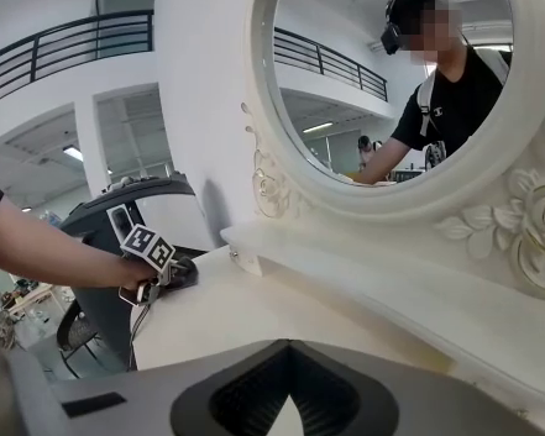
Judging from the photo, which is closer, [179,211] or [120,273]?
[120,273]

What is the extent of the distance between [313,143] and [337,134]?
24.60 inches

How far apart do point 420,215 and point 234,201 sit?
68.5cm

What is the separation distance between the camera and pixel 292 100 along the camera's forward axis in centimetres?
325.0

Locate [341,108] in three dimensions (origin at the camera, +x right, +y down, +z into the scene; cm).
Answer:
(138.1, -234.7, 358.0)

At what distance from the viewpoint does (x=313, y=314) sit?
0.28 meters

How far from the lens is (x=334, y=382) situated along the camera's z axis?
56 mm

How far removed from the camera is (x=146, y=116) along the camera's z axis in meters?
2.68

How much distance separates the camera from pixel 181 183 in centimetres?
78.5

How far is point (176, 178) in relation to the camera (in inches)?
31.41

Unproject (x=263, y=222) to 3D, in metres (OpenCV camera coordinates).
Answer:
(-0.024, 0.013, 0.530)

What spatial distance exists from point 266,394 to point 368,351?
0.654 ft

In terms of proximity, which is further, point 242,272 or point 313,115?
point 313,115

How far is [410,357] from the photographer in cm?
15.8

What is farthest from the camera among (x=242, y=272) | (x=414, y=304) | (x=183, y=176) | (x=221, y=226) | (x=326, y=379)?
(x=221, y=226)

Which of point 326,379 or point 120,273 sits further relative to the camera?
point 120,273

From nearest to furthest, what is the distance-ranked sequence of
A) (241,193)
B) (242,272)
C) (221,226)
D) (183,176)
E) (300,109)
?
1. (242,272)
2. (241,193)
3. (183,176)
4. (221,226)
5. (300,109)

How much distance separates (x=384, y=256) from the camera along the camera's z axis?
0.25 meters

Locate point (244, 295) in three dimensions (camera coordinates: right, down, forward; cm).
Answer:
(-6.2, 16.2, 37.1)

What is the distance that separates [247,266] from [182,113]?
1.16 m

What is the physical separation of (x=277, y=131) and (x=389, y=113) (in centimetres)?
469.0

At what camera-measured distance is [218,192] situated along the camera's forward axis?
0.92 metres

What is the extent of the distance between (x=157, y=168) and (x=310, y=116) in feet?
11.48
